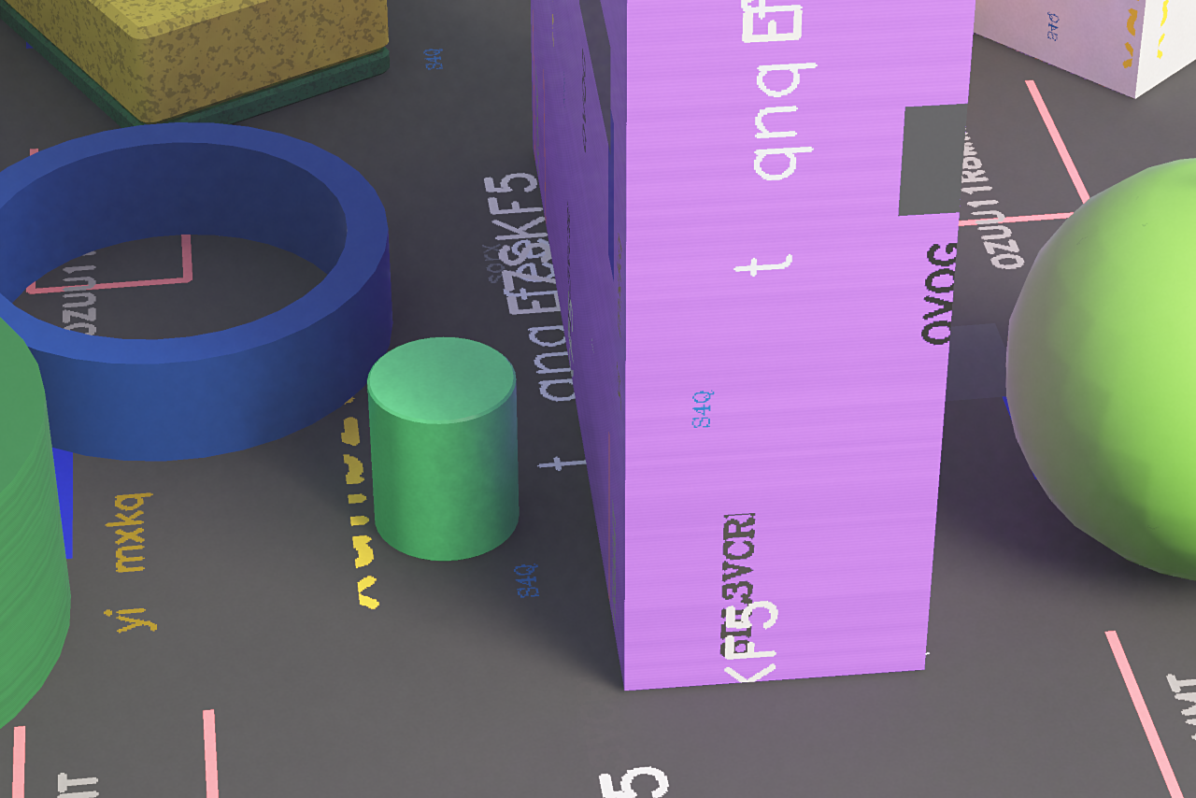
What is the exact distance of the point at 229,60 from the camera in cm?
73.8

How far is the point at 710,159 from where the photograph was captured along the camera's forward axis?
0.52m

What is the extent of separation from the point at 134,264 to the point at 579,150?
137 millimetres

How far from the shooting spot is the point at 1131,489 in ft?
1.89

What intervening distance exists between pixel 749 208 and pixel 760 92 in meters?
0.02

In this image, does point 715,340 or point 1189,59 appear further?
point 1189,59

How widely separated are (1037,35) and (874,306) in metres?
0.25

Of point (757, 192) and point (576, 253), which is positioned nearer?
point (757, 192)

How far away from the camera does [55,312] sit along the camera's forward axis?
0.69 metres

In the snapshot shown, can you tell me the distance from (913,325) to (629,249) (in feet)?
0.17

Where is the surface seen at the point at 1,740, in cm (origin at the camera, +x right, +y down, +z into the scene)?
(-10.8, 6.2, 57.4)

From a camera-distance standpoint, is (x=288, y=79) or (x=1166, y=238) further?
(x=288, y=79)

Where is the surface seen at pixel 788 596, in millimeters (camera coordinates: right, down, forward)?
(34, 36, 575)

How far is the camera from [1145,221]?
57.9 centimetres

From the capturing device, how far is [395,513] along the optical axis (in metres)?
0.61

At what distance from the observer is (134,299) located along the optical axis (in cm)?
69.0

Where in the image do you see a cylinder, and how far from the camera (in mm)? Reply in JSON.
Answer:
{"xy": [444, 448], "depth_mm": 599}

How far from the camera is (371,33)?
29.88 inches
